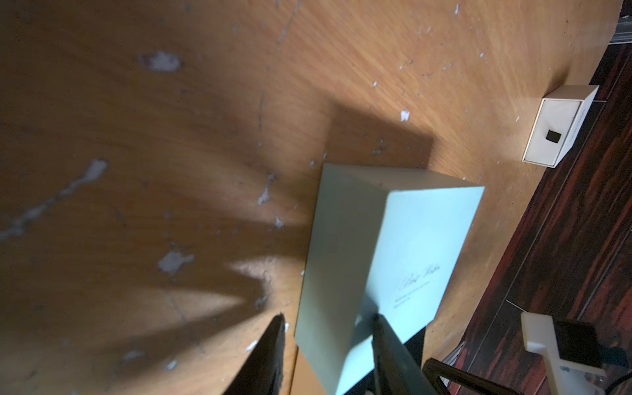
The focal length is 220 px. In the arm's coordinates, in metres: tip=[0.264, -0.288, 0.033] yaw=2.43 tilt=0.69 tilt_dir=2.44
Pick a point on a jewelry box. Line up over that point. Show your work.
Jewelry box: at (420, 239)
Where the gripper would land: (321, 323)
Error right in the image: about 0.041 m
Error up in the image: about 0.031 m
Image right, in the arm's axes = (cos(yaw), sin(yaw)) = (cos(2.43), sin(2.43)) = (-0.757, 0.653)
Image up, in the arm's axes = (-sin(yaw), cos(yaw)) = (-0.653, -0.757)
Move = error right * image right + error up * image up = 0.041 * (-0.757, 0.653) + 0.031 * (-0.653, -0.757) = (-0.051, 0.003) m
New position = tip + move = (0.264, -0.288) + (-0.051, 0.003) = (0.213, -0.285) m
Length of the move = sqrt((-0.051)^2 + 0.003^2) = 0.051 m
Lined up before moving (within 0.02 m)? 0.051 >= 0.02, so no
